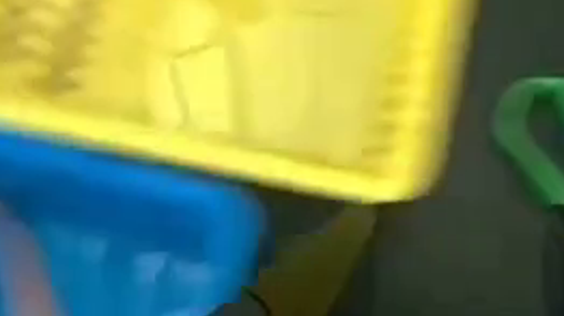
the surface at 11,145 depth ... 0.162 meters.
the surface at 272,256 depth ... 0.209 meters.
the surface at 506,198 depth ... 0.205 meters.
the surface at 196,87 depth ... 0.217 meters.
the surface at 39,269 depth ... 0.210 meters.
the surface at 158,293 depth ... 0.206 meters.
